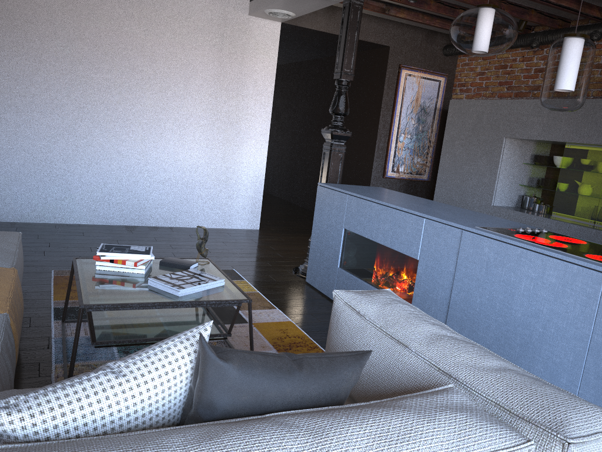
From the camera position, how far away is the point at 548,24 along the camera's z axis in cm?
542

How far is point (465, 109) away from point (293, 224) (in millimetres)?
2598

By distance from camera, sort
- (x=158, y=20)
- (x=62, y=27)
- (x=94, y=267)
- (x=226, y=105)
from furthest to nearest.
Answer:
1. (x=226, y=105)
2. (x=158, y=20)
3. (x=62, y=27)
4. (x=94, y=267)

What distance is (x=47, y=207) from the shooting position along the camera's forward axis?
5.33m

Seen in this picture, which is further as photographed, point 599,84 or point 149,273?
point 599,84

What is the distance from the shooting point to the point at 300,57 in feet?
28.1

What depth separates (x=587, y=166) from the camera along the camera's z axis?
16.2ft

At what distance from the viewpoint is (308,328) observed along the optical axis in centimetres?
333

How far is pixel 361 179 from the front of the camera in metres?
7.12

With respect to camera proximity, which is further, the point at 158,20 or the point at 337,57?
the point at 158,20

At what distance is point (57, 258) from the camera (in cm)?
419

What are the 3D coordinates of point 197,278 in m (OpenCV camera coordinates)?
(-0.52, 0.25, 2.61)

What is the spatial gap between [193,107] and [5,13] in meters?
1.91

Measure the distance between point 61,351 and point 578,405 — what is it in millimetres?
2312

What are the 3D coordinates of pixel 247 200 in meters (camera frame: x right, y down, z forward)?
(-0.64, -0.34, 6.24)

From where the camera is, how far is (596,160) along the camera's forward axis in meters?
4.86

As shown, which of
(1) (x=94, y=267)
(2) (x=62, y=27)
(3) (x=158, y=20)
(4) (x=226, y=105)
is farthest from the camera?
(4) (x=226, y=105)

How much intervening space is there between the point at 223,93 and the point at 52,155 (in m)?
1.90

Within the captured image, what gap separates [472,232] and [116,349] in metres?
1.92

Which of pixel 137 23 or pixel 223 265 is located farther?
pixel 137 23

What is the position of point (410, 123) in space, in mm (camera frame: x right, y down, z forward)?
(1455, -1399, 6919)

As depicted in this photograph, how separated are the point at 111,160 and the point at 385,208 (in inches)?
133

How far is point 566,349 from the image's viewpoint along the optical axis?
216 centimetres
